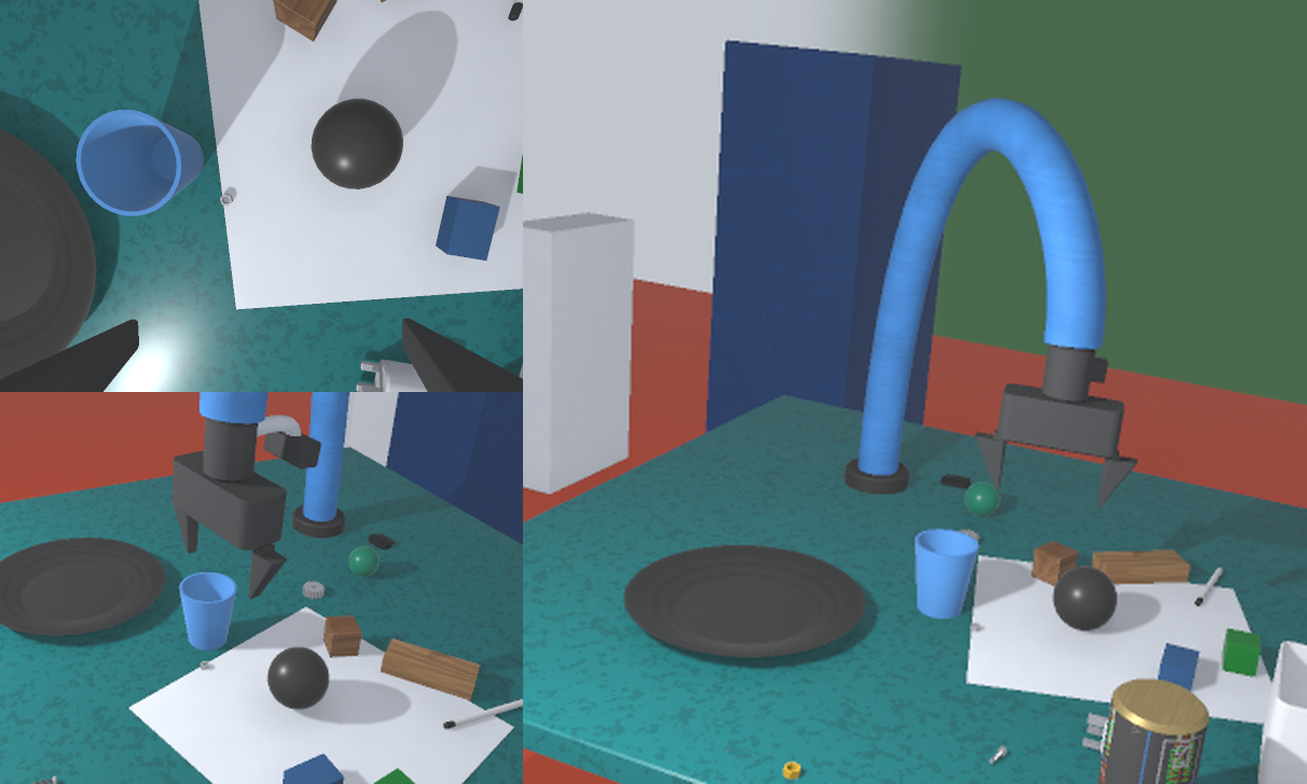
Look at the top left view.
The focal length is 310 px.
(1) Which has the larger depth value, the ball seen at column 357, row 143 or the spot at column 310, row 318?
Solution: It's the spot at column 310, row 318.
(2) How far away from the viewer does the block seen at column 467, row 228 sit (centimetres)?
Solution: Close to 23.4 centimetres.
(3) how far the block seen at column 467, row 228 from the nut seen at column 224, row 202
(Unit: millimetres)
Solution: Around 206 millimetres, point to point.
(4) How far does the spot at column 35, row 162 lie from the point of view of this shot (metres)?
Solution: Around 0.279 metres.
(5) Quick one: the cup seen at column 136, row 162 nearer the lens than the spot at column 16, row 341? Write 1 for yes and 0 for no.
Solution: 1
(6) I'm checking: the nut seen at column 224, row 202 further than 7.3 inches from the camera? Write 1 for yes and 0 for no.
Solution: 1
